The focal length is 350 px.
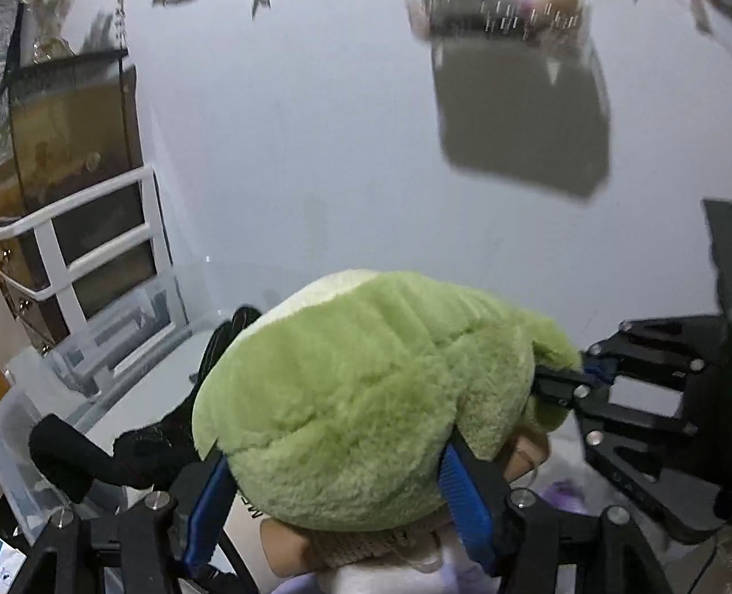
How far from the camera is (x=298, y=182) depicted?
363 mm

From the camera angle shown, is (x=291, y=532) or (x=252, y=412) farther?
(x=291, y=532)

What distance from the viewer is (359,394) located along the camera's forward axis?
92mm

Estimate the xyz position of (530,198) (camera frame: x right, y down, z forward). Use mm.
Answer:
(147, -91, 279)

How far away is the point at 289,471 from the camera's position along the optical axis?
0.09 m

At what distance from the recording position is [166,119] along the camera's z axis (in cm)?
37.9

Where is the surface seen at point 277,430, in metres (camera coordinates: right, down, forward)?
(-0.024, 0.036, 0.088)

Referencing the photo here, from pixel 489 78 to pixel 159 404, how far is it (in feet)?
1.76

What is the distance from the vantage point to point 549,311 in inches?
12.48

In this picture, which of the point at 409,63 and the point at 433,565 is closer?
the point at 433,565

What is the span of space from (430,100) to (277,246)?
0.812ft

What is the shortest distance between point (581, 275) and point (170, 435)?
0.37m

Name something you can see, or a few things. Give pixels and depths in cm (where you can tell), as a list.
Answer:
- clear plastic container (7, 452)
- green plush (373, 395): 9.2 cm

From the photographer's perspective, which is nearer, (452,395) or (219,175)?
(452,395)

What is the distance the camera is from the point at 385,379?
3.67 inches

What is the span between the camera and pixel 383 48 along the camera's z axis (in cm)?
25.9

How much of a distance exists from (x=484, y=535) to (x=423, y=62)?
1.069ft

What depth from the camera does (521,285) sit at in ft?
1.05
